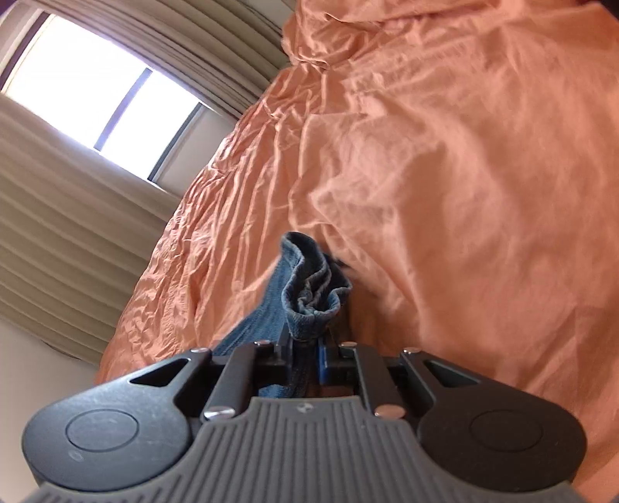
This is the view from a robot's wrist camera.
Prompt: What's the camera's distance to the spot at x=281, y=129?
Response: 51.5 centimetres

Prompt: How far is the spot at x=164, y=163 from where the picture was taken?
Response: 151.7 centimetres

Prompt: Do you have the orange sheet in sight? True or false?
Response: true

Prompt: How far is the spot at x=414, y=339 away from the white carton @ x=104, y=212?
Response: not visible

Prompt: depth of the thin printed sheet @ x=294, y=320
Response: not in view

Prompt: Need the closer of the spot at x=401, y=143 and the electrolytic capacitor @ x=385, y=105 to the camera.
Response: not in the image

